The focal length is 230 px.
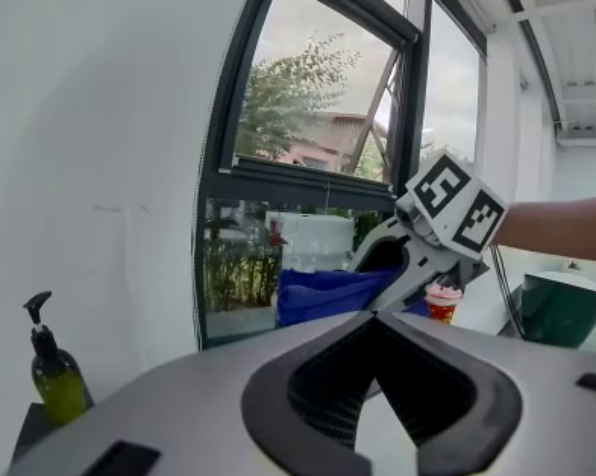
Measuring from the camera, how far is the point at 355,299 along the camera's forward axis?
0.22 m

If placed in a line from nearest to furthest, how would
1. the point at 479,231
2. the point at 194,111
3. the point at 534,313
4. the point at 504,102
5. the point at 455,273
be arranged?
1. the point at 479,231
2. the point at 455,273
3. the point at 194,111
4. the point at 504,102
5. the point at 534,313

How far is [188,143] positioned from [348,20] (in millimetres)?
863

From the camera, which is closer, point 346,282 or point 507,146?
point 346,282

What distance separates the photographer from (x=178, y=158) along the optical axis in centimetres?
39.8

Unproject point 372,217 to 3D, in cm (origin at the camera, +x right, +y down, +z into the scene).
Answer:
(35.1, -9.5, 105.1)

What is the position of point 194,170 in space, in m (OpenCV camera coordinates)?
(-0.198, -0.119, 0.427)

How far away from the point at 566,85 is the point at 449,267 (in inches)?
150.93

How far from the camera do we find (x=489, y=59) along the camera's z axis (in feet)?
3.15

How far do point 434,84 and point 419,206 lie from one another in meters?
1.38

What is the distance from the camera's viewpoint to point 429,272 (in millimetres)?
189

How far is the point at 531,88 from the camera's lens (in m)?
1.25

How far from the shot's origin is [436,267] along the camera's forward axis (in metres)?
0.19

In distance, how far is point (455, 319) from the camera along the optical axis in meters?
1.13

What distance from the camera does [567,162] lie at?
1859 mm

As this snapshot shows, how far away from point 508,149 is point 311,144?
131.4 centimetres

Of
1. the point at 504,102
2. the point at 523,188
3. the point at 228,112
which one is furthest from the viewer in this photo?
the point at 523,188

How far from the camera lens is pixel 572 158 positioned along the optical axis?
178.0 centimetres

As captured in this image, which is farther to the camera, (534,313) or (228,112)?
(534,313)

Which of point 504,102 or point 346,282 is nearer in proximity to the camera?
point 346,282

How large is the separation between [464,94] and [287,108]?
4.696 ft

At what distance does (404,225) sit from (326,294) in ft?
0.37

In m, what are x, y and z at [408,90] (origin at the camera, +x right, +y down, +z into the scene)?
(0.465, -0.671, 0.808)
